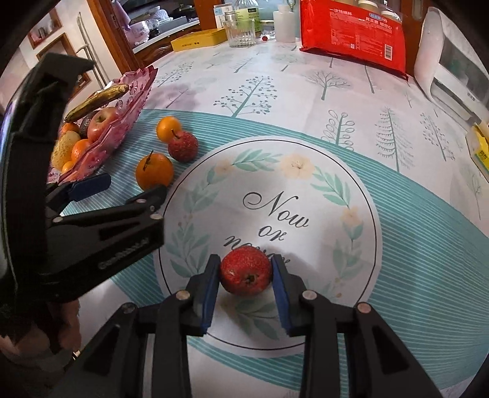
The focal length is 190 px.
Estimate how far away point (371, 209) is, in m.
0.143
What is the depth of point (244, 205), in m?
0.161
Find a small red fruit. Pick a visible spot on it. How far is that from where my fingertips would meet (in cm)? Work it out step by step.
Where the fingertips would meet: pixel (246, 262), depth ≈ 12.9 cm
Small red fruit: pixel (246, 270), depth ≈ 10.3 cm
Forward = object depth − fingertip depth = 10.3 − 12.9 = -2.6 cm
Right of the fingertips ≈ -0.1 cm
Down from the fingertips ≈ -0.2 cm
Total distance = √(forward² + right² + down²) = √((-2.6)² + (-0.1)² + (-0.2)²) = 2.6 cm
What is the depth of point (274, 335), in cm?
11.4
